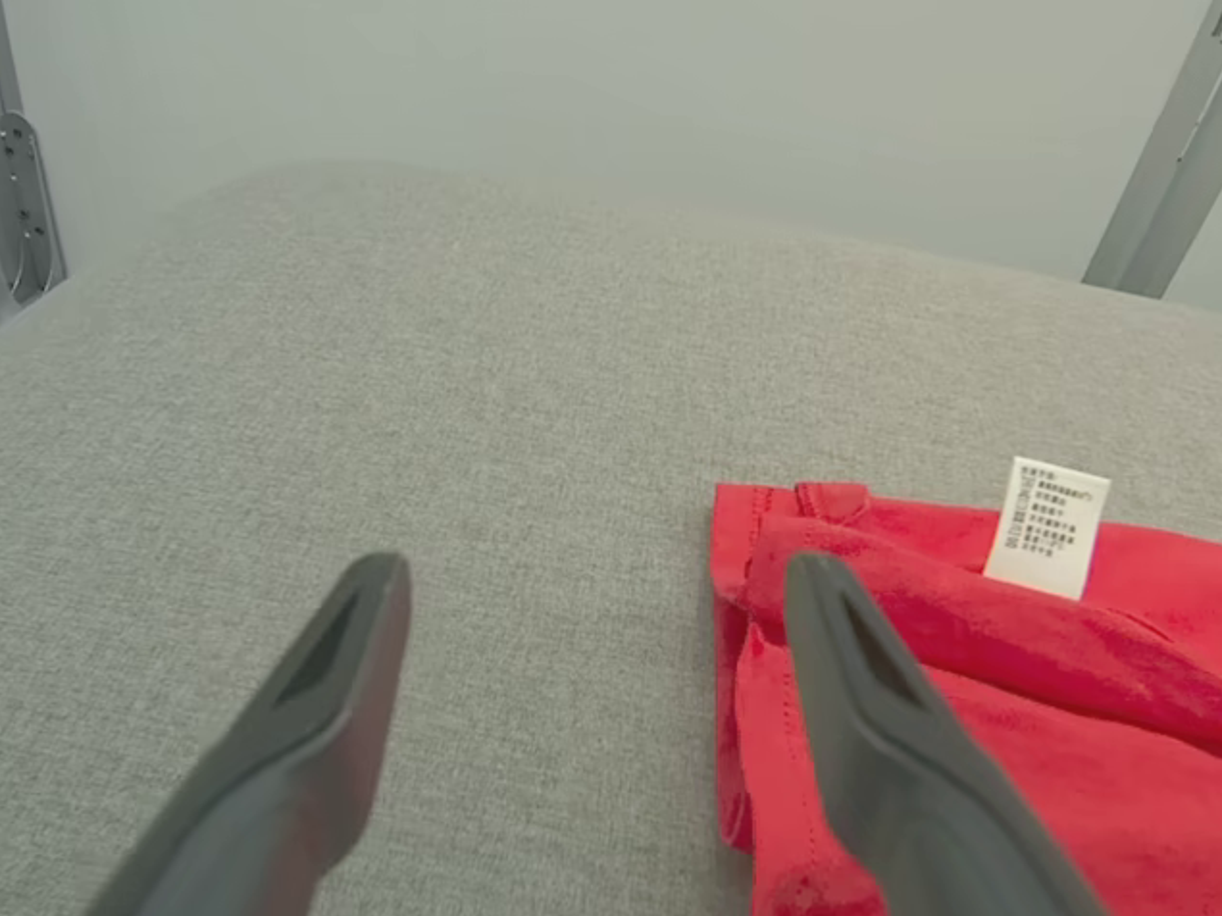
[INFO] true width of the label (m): 0.024
